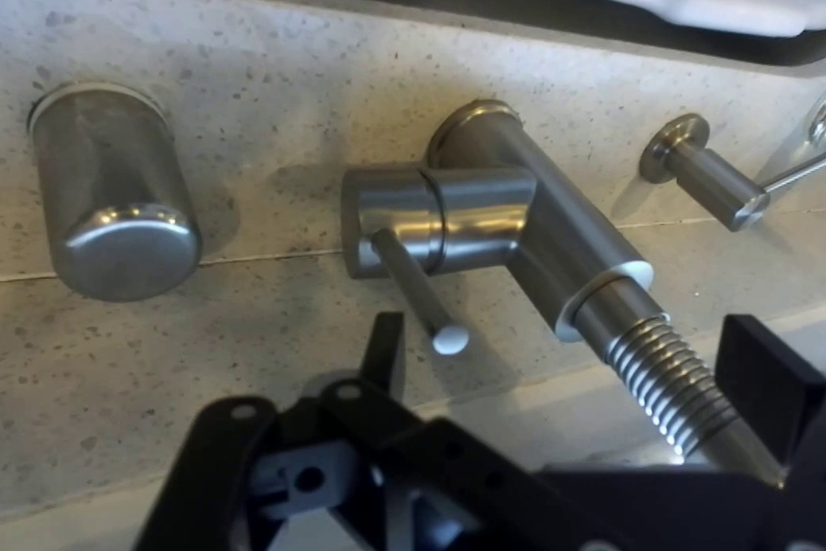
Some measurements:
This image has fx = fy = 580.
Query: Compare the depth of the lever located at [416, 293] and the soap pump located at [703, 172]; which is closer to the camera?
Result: The lever
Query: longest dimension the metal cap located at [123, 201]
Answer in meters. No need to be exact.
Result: 0.08 m
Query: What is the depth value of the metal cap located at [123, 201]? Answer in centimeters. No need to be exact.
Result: 17 cm
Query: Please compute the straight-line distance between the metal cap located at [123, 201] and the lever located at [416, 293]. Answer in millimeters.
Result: 90 mm
